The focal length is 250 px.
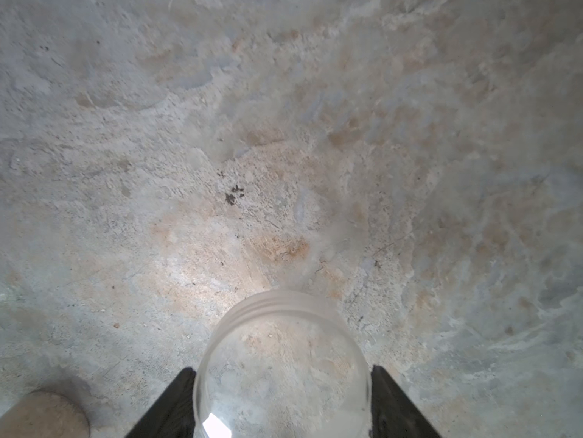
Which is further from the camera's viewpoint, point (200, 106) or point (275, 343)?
point (275, 343)

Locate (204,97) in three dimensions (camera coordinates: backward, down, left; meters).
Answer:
(-0.132, -0.058, 0.045)

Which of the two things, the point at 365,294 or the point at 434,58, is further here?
the point at 365,294

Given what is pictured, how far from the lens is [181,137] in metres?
0.14

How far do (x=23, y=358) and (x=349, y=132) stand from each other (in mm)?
253

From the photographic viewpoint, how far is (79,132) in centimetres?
13.5

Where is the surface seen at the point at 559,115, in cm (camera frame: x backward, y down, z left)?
(-13.6, -4.7, -13.2)

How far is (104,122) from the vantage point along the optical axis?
13.4 centimetres

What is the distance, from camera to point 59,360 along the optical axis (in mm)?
161

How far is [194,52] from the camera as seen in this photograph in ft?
0.42

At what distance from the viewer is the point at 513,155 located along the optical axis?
139 mm

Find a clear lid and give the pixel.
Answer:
(282, 369)

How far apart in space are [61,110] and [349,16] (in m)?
0.15

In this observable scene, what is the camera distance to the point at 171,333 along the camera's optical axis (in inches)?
6.19

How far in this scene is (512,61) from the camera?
0.13 meters

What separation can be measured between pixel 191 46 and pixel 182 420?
148 millimetres

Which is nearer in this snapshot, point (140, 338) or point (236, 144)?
point (236, 144)
